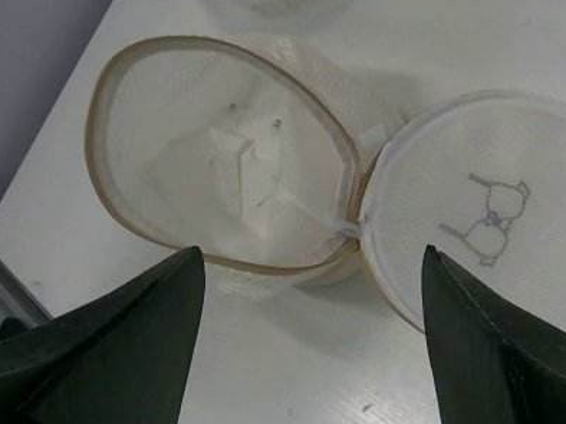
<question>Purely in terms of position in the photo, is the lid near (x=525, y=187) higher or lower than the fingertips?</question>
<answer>higher</answer>
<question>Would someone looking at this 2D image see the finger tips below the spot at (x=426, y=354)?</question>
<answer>no</answer>
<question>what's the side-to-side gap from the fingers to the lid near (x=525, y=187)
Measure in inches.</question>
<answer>right: 4.7</answer>
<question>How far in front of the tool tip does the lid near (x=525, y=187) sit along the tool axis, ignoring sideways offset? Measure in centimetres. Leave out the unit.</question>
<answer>13.8</answer>
